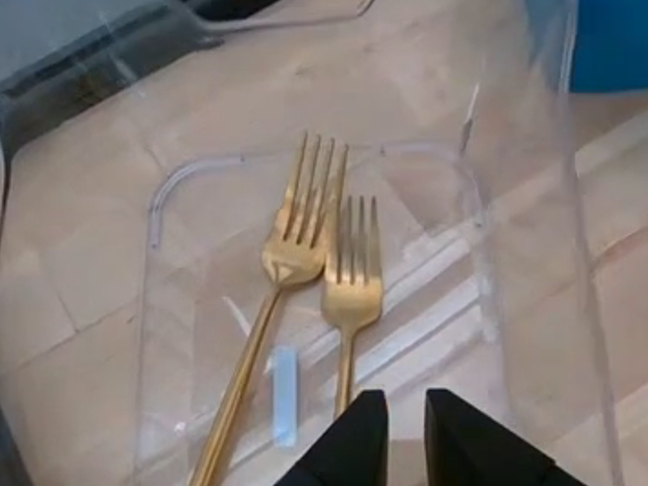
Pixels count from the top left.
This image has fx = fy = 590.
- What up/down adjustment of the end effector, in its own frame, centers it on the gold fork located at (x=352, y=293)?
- 2.0 cm down
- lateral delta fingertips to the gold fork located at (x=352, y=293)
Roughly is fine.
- 1 centimetre left
